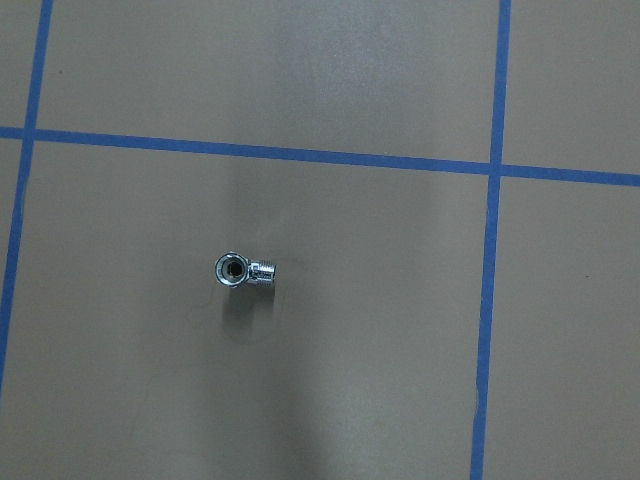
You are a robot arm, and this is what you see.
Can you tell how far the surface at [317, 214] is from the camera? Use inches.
I'd estimate 15.4 inches.
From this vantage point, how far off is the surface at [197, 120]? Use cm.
Somewhere near 39.8 centimeters.
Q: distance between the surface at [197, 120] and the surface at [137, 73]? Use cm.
Around 6.8 centimeters, point to point.
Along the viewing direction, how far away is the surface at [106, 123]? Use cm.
39.9 centimeters, roughly.
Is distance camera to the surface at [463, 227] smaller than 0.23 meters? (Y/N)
N
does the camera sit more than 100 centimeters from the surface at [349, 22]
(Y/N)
N
